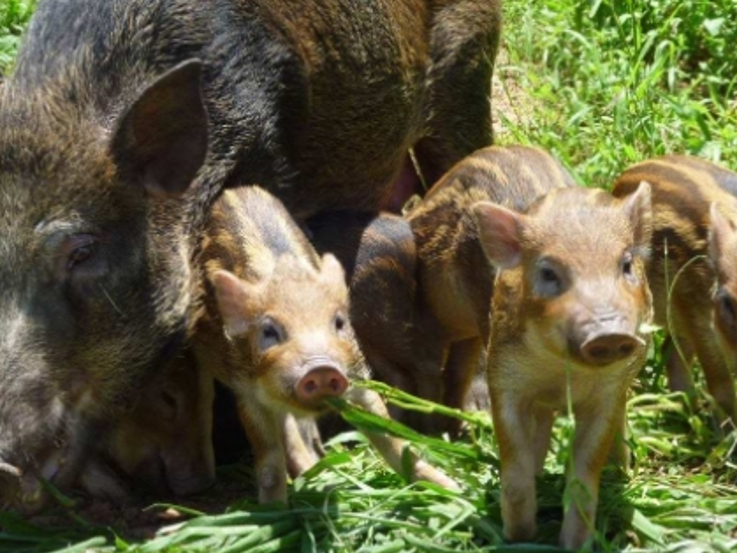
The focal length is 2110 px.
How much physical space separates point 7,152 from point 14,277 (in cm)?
34

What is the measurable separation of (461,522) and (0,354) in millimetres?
1205

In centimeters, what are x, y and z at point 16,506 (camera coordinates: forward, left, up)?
(527, 88, -58)

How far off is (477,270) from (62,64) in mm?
1261

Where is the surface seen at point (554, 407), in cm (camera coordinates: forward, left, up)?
(493, -43, -31)

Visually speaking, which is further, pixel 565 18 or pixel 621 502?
pixel 565 18

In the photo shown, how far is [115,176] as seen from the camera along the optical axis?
5.45m

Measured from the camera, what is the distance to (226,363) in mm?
5438

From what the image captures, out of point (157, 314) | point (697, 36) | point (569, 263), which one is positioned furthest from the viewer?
point (697, 36)

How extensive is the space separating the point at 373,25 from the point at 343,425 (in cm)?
122

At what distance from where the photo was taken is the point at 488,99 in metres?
6.96

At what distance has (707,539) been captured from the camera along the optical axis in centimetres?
502

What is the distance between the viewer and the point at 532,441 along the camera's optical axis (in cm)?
503

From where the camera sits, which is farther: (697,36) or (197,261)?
(697,36)

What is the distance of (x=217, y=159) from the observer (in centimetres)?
582

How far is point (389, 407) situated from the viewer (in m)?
6.22

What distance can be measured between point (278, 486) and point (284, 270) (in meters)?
0.54

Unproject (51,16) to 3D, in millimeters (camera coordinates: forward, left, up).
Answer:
(5904, 890, 729)

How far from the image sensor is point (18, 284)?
17.4ft

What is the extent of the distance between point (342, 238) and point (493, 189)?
588mm

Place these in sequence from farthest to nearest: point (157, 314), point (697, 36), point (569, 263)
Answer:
1. point (697, 36)
2. point (157, 314)
3. point (569, 263)

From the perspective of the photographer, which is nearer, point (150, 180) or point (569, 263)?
point (569, 263)

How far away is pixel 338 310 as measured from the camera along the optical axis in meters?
5.16
